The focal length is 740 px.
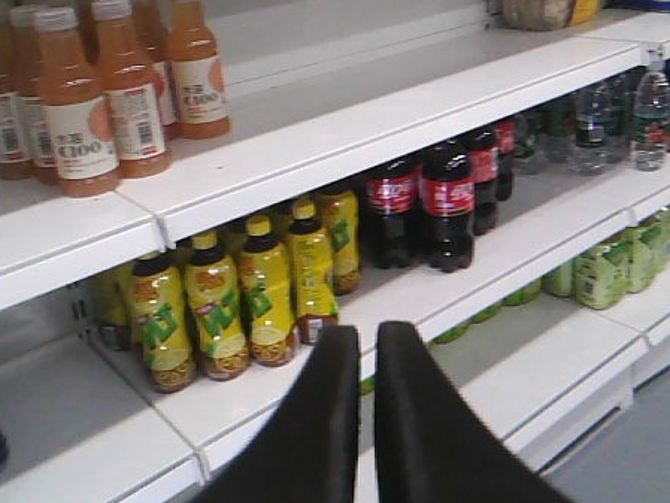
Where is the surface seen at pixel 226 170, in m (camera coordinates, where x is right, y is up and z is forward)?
(-0.126, 0.093, 0.856)

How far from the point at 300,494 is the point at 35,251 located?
695mm

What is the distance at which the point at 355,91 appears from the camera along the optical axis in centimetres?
109.9

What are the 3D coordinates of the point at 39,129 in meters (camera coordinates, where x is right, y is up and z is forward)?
(-0.321, 0.134, 0.813)

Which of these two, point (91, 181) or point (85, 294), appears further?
point (85, 294)

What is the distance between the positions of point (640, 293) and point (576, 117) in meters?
0.40

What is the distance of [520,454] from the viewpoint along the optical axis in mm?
1295

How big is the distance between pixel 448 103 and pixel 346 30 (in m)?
0.31

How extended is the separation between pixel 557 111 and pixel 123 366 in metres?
0.97

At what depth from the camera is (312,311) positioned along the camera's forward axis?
1.02 m

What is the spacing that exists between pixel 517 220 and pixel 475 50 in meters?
0.32

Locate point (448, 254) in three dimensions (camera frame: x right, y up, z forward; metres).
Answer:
(0.180, -0.005, 1.174)

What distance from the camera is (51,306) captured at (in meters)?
1.07

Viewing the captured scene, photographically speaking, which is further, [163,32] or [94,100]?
[163,32]

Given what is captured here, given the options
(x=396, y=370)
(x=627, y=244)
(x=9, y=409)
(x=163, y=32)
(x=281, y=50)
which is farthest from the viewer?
(x=627, y=244)

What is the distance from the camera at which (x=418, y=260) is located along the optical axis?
121.6cm

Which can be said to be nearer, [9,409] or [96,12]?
[96,12]

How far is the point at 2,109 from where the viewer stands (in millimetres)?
842

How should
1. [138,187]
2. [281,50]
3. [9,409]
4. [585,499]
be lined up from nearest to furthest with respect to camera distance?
[138,187], [9,409], [281,50], [585,499]

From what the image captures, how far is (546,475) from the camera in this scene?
4.519 ft

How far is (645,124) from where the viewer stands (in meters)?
1.45

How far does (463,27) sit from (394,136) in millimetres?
593

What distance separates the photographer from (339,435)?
3.36 inches
